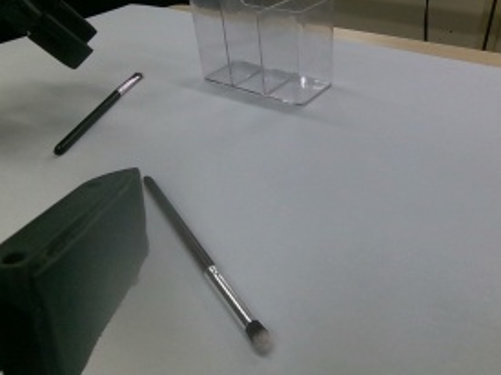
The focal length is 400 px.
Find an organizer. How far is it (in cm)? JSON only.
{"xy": [263, 10], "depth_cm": 32.4}
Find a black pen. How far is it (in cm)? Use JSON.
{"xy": [122, 88], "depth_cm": 40.1}
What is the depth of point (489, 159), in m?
0.282
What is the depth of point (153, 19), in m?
0.609
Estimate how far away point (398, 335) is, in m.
0.177
